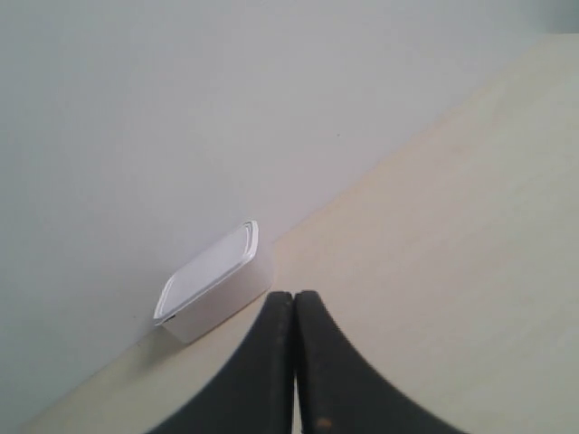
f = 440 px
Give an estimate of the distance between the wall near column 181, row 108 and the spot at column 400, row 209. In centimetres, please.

33.7 centimetres.

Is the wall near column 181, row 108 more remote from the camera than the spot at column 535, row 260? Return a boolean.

True

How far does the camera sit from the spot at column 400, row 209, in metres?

0.556 metres.

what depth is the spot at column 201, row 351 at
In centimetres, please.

61.3 centimetres.

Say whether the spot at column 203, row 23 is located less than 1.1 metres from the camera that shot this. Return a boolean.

True

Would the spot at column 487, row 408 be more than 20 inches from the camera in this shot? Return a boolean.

False

